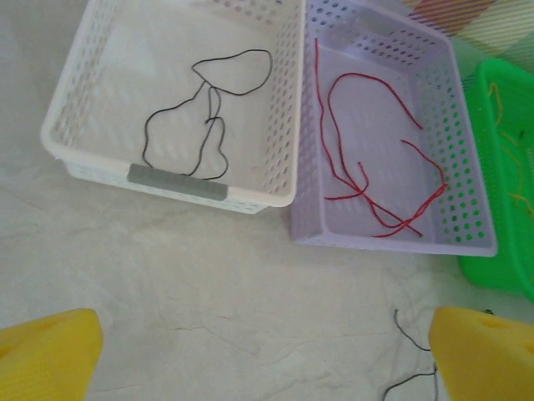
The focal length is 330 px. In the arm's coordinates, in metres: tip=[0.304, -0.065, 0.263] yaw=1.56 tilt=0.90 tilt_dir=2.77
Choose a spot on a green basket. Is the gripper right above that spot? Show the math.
Green basket: at (509, 269)
Going straight down, the gripper lands at: (155, 327)
Error right in the picture ≈ 0.385 m
Error up in the picture ≈ 0.062 m
Picture right, in the arm's axes = (cos(yaw), sin(yaw)) = (cos(1.56), sin(1.56)) = (0.011, 1.000)
Picture up, in the arm's axes = (-sin(yaw), cos(yaw)) = (-1.000, 0.011)
Move = error right × picture right + error up × picture up = 0.385 × (0.011, 1.000) + 0.062 × (-1.000, 0.011) = (-0.058, 0.386) m
New position = tip + move = (0.304, -0.065) + (-0.058, 0.386) = (0.246, 0.321) m
Length of the move = √((-0.058)² + 0.386²) = 0.390 m
Lined up (within 0.02 m)? 0.390 ≥ 0.02, so no
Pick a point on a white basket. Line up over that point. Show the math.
White basket: at (136, 48)
Going straight down, the gripper lands at: (155, 327)
Error right in the picture ≈ -0.055 m
Error up in the picture ≈ 0.298 m
Picture right, in the arm's axes = (cos(yaw), sin(yaw)) = (cos(1.56), sin(1.56)) = (0.011, 1.000)
Picture up, in the arm's axes = (-sin(yaw), cos(yaw)) = (-1.000, 0.011)
Move = error right × picture right + error up × picture up = -0.055 × (0.011, 1.000) + 0.298 × (-1.000, 0.011) = (-0.299, -0.052) m
New position = tip + move = (0.304, -0.065) + (-0.299, -0.052) = (0.005, -0.117) m
Length of the move = √((-0.299)² + (-0.052)²) = 0.303 m
Lined up before moving (within 0.02 m)? 0.303 ≥ 0.02, so no
